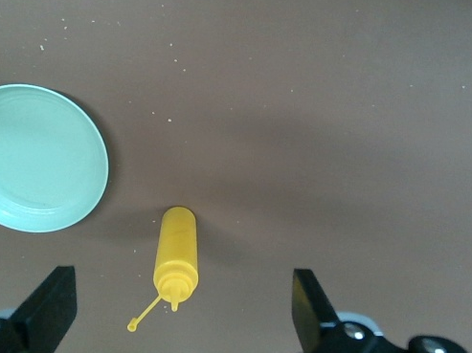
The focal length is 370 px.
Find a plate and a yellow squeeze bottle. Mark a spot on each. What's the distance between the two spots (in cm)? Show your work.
Plate: pixel (28, 154), depth ≈ 48.3 cm
Yellow squeeze bottle: pixel (176, 276), depth ≈ 38.2 cm
Gap across the image ≈ 23.9 cm
Depth gap = 48.3 − 38.2 = 10.1 cm
Distance = √(gap across the image² + depth gap²) = √(23.9² + 10.1²) = 25.9 cm
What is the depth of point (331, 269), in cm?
55.9
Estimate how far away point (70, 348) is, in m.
0.581
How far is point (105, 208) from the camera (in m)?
0.515
